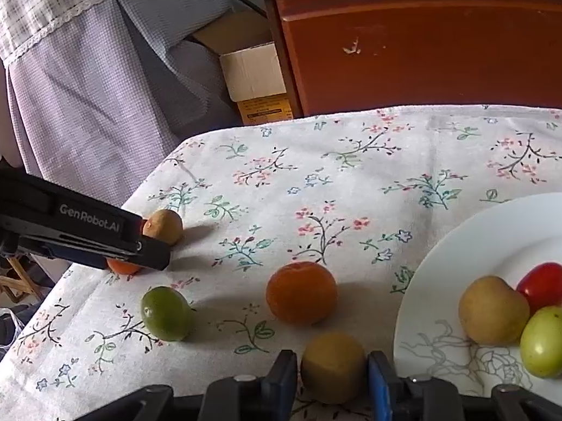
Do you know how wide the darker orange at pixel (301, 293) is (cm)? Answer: 3.4cm.
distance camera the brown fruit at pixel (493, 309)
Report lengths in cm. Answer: 14.9cm.
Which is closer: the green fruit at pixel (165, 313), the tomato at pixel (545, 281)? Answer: The tomato.
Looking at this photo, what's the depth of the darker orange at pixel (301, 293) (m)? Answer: 0.183m.
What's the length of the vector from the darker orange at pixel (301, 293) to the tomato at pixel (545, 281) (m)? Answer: 0.110m.
